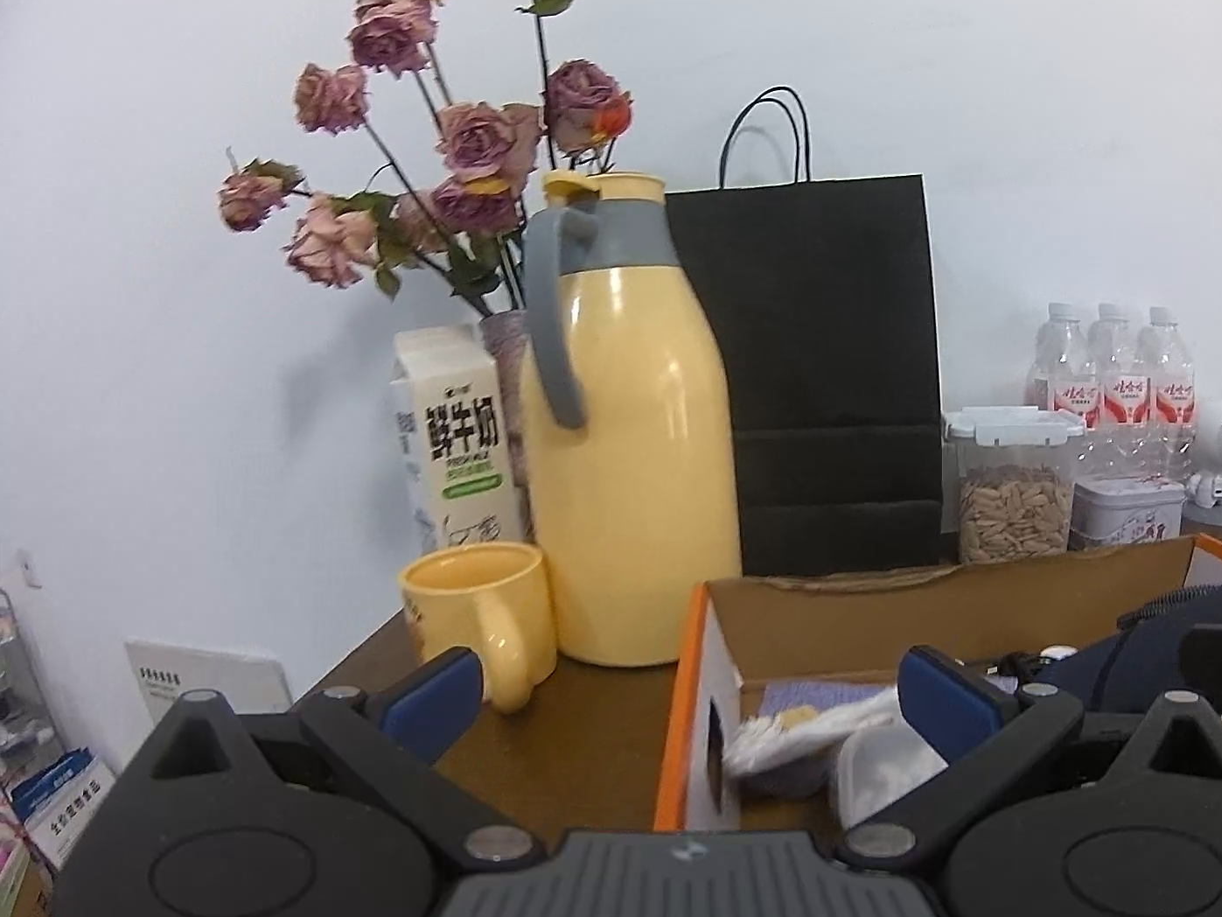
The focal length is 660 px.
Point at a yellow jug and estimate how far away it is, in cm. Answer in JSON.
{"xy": [625, 409], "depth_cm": 37.7}
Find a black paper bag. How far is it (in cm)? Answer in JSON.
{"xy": [810, 279], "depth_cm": 49.0}
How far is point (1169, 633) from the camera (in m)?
0.199
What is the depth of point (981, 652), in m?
0.353
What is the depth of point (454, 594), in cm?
35.2
